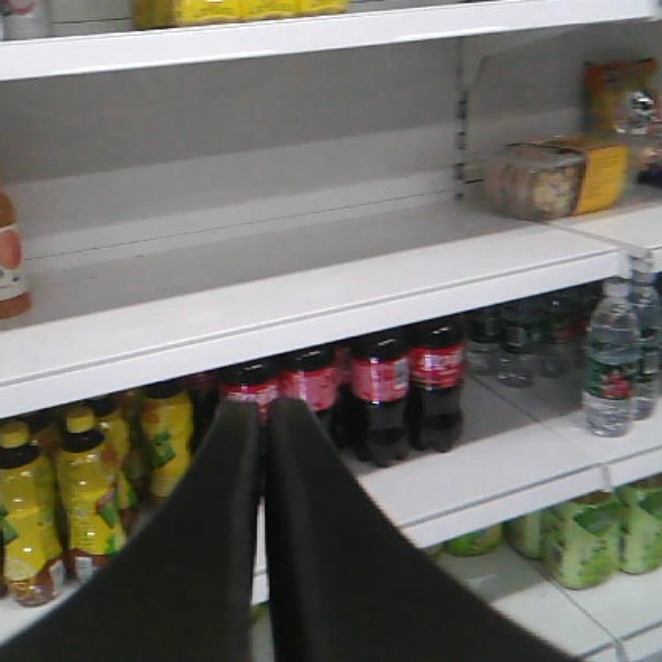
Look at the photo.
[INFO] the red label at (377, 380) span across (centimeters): 7.0
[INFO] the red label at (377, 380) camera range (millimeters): 979
